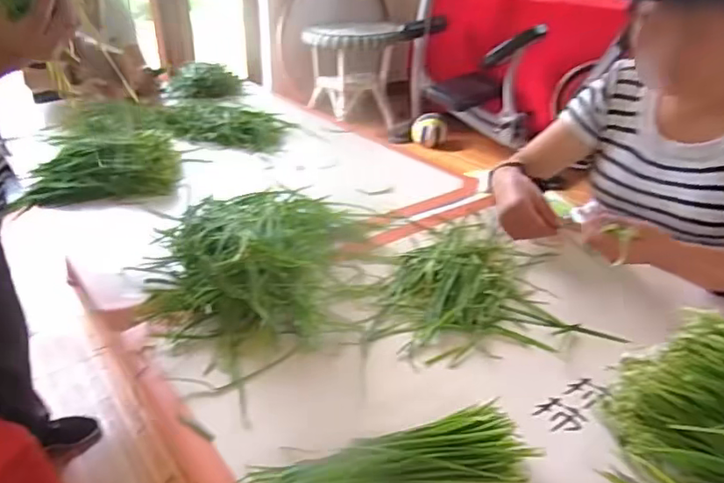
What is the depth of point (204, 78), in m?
1.63
